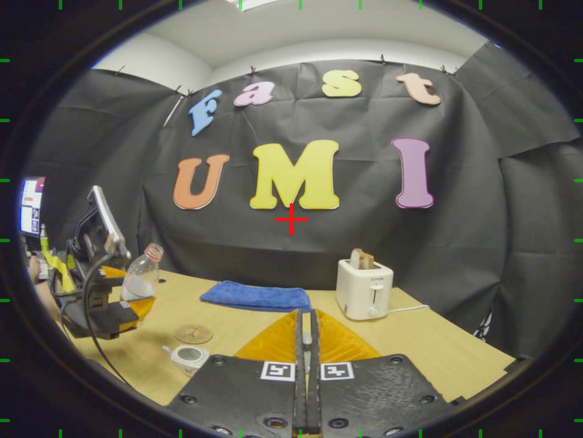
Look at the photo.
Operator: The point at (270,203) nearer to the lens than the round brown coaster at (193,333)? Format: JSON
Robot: {"value": false}
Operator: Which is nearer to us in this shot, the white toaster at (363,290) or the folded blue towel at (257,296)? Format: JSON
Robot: {"value": "white toaster"}
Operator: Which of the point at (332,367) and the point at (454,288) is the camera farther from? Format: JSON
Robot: {"value": "point at (454,288)"}
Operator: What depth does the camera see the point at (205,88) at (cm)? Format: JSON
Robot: {"value_cm": 108.1}
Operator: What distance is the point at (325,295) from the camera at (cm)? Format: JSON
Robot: {"value_cm": 63.4}
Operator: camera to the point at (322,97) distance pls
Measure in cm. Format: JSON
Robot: {"value_cm": 77.9}
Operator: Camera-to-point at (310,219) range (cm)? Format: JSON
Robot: {"value_cm": 69.4}
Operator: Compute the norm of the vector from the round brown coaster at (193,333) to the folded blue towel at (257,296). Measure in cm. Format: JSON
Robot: {"value_cm": 27.9}
